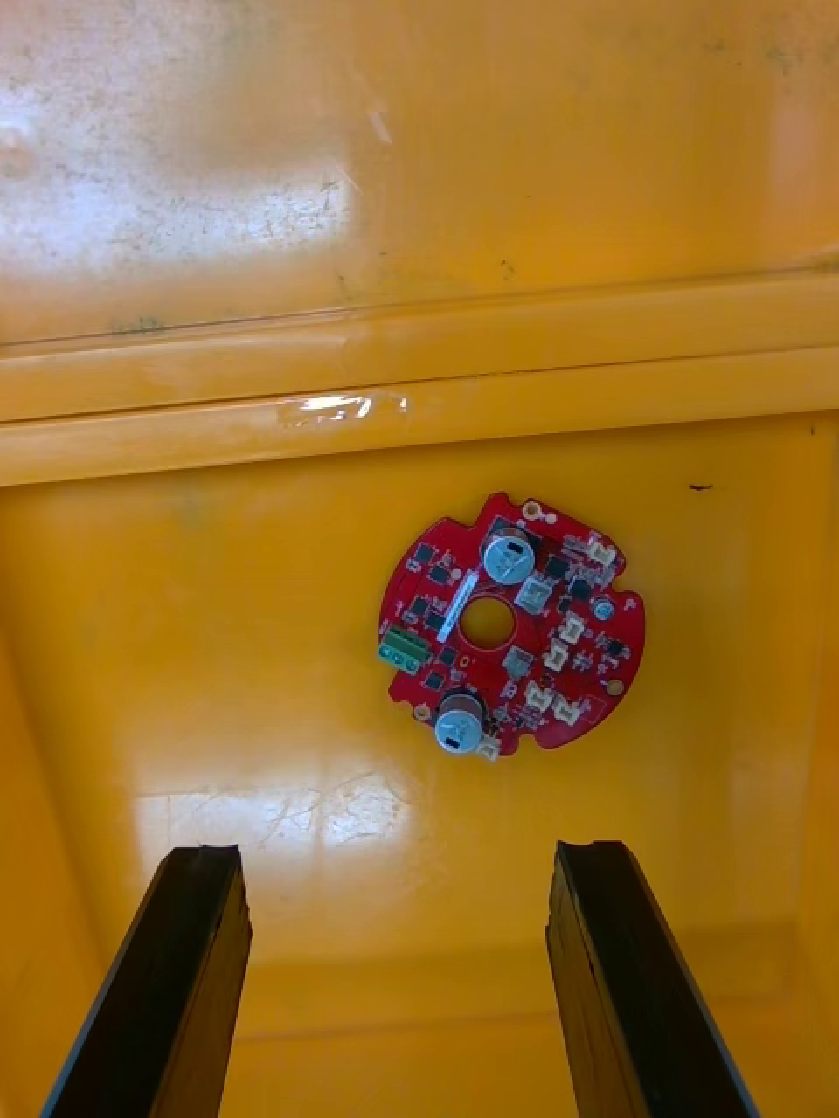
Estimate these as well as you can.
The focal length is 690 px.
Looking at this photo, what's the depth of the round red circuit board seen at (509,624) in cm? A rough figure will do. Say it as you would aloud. twenty-five centimetres
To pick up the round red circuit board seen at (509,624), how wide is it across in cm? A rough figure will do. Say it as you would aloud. nine centimetres
